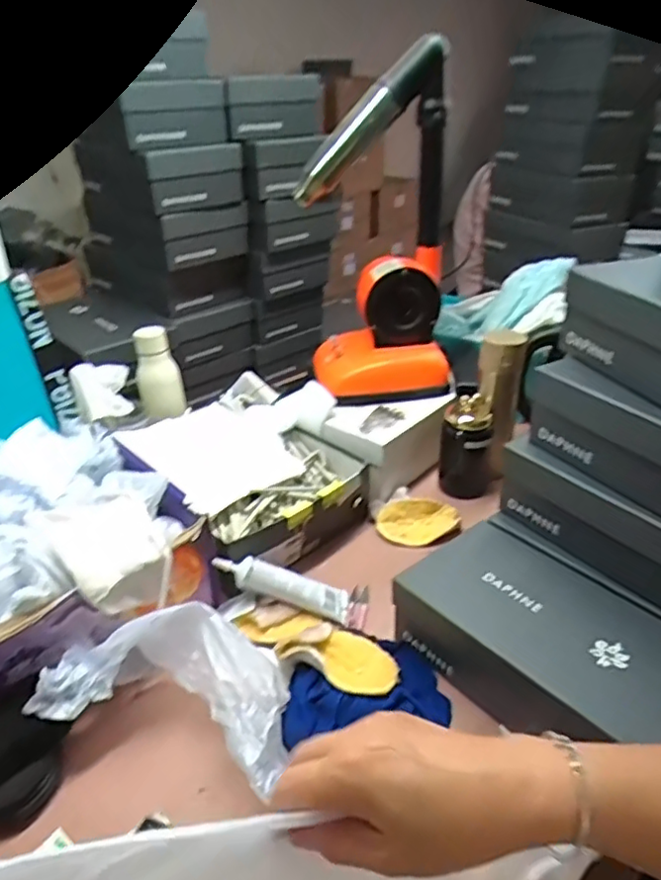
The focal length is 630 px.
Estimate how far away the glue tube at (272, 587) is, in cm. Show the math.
Endpoints: (212, 561), (348, 607)
True size ≈ 17.6 cm
Size in pixels = sqrt((348 - 212)^2 + (607 - 561)^2) = 144 px
Distance from the camera = focal length * true size / size in pixels = 630 * 17.6 / 144 = 77.0 cm
